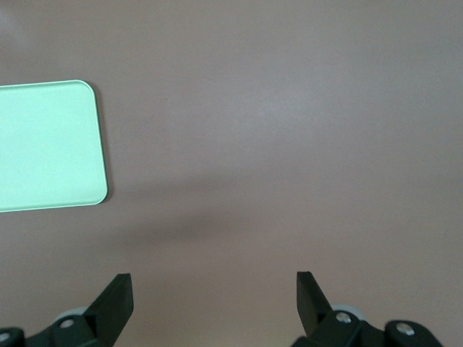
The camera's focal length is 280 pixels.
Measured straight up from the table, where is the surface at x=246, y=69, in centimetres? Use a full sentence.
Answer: Relative to the table, the height of the surface at x=246, y=69 is 0.0cm.
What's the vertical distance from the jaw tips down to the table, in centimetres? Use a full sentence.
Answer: To bring its tips level with the table, the hand must descend 44.9cm.
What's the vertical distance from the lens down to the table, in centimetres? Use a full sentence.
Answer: The lens's height over the table is 60.4cm.
